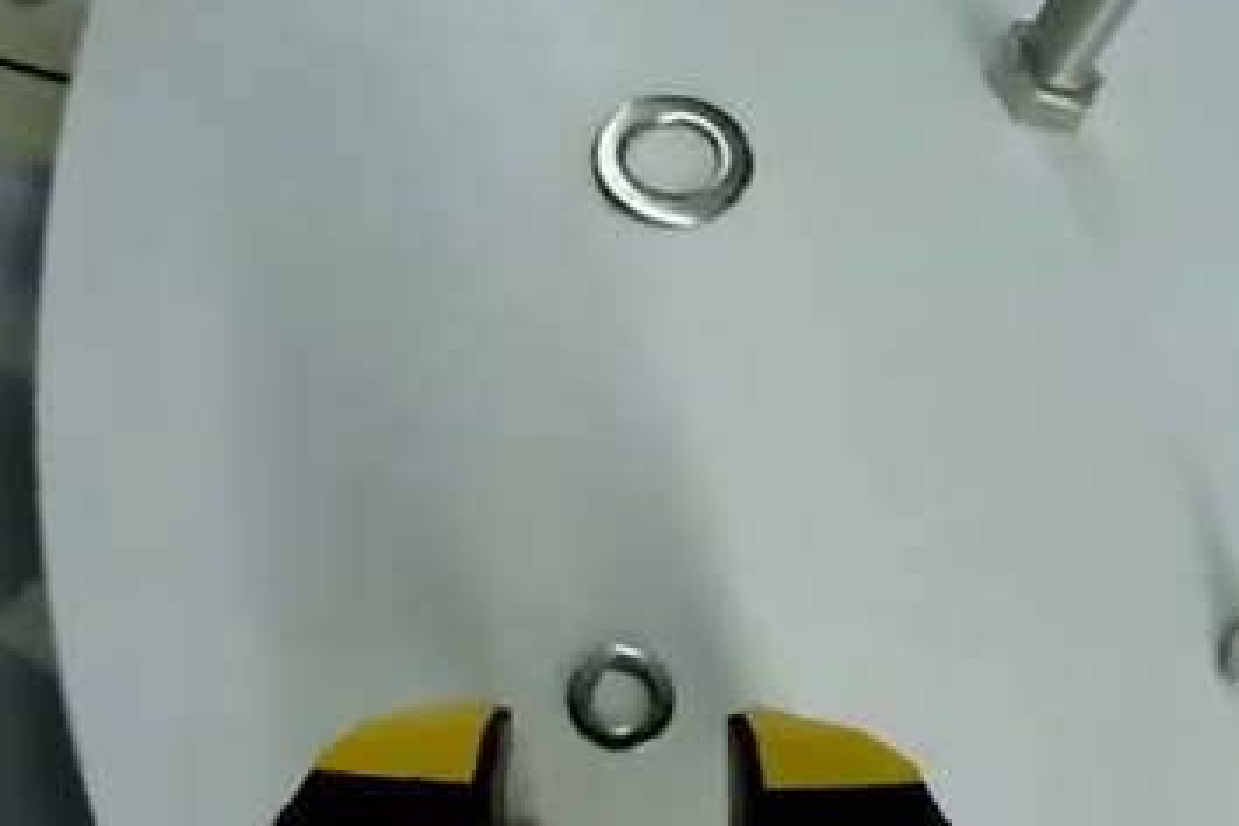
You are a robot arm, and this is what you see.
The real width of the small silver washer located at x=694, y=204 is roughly 3.5 centimeters.
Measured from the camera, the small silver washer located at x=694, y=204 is 15.6 centimeters away.
